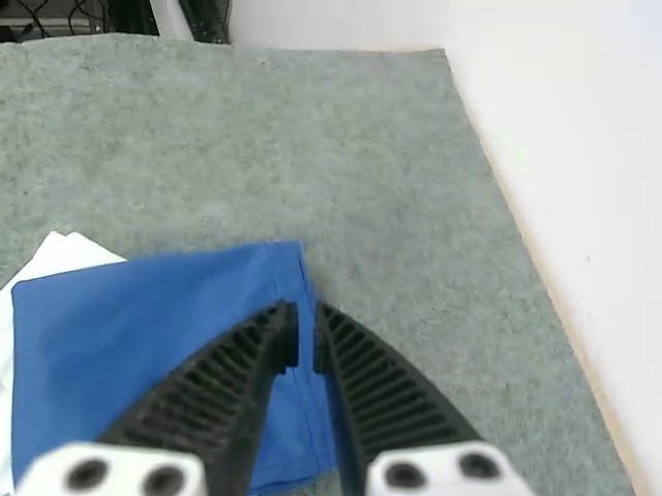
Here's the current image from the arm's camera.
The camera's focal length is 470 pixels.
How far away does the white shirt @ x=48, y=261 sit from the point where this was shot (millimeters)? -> 291 millimeters
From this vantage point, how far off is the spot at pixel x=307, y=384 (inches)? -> 10.8 inches
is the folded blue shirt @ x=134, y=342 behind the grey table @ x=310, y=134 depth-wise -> No
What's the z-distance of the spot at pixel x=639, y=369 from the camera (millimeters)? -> 349 millimeters
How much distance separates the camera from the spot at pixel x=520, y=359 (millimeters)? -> 370 millimeters
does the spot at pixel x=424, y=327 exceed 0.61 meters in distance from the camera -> No
